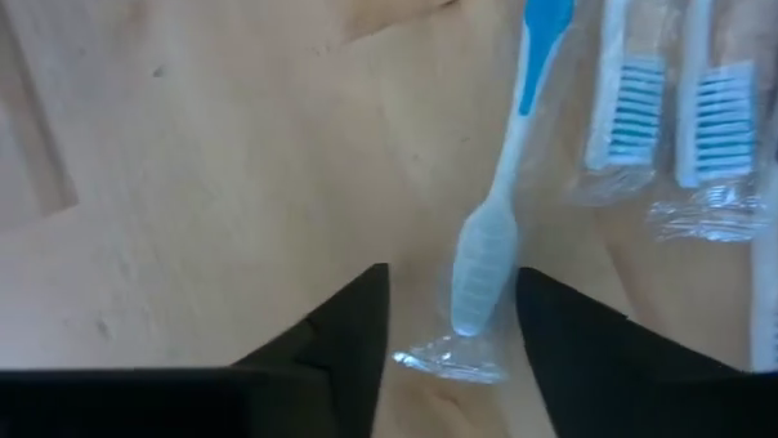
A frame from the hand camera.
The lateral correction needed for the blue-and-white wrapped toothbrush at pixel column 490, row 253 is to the right.
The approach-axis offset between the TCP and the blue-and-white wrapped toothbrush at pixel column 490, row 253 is 1.0 cm.
